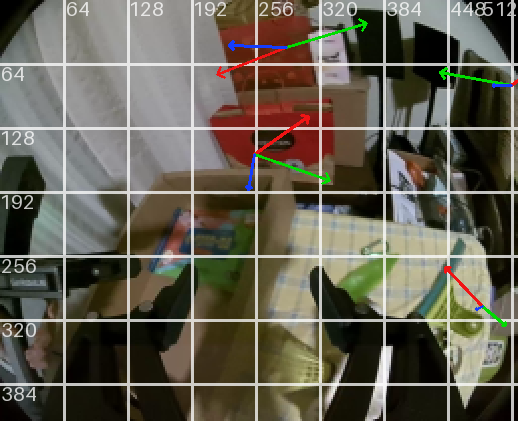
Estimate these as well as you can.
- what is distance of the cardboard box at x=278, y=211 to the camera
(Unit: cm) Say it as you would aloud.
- Twenty-two centimetres.
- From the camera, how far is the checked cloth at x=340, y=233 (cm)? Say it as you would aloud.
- Twenty-seven centimetres.
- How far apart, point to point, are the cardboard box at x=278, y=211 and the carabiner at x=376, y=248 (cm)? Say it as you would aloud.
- Fifteen centimetres.
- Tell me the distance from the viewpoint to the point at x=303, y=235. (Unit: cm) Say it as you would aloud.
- Twenty-nine centimetres.
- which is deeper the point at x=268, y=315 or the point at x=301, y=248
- The point at x=301, y=248.
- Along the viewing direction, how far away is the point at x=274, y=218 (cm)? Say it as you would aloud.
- Twenty-one centimetres.
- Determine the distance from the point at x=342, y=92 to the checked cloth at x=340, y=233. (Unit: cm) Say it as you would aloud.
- Thirty-seven centimetres.
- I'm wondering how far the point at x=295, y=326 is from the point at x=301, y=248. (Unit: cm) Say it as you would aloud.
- Eleven centimetres.
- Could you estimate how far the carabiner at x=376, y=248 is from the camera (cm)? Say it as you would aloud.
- Twenty-four centimetres.
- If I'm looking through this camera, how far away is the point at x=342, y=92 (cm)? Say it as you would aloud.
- Forty centimetres.
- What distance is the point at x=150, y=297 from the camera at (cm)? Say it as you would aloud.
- Twenty-eight centimetres.
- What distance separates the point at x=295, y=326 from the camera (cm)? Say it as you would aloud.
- Twenty-one centimetres.
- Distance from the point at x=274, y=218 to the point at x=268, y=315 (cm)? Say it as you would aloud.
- Twelve centimetres.
